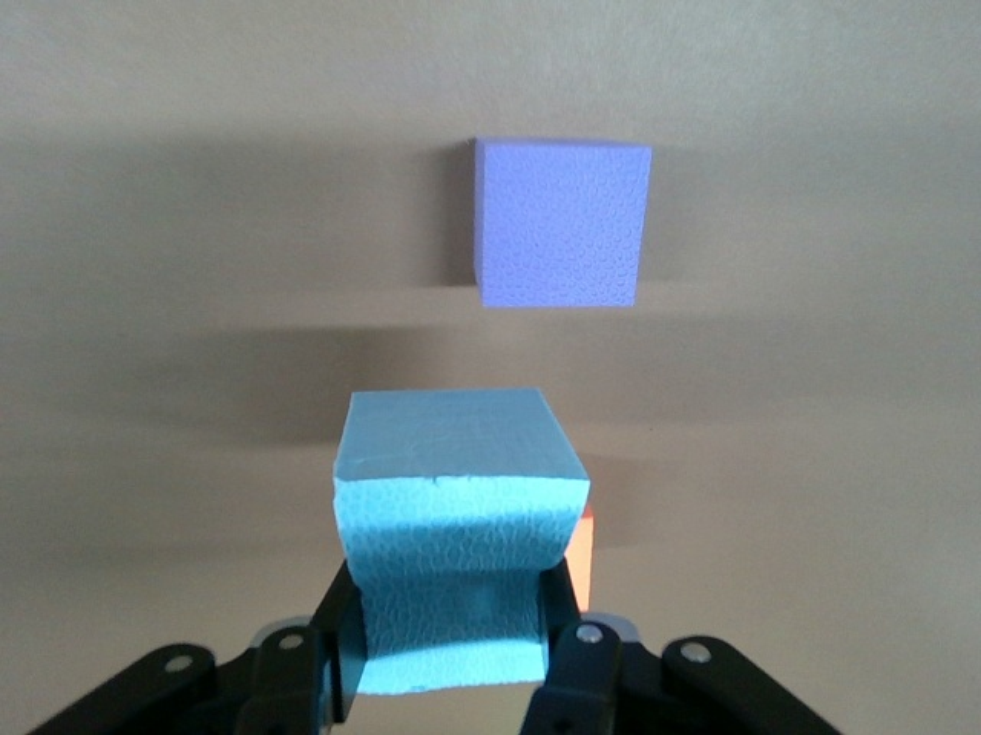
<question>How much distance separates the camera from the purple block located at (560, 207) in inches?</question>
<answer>About 8.4 in</answer>
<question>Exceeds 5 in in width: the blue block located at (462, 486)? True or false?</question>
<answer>False</answer>
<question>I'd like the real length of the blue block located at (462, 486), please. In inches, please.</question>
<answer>About 3.2 in</answer>
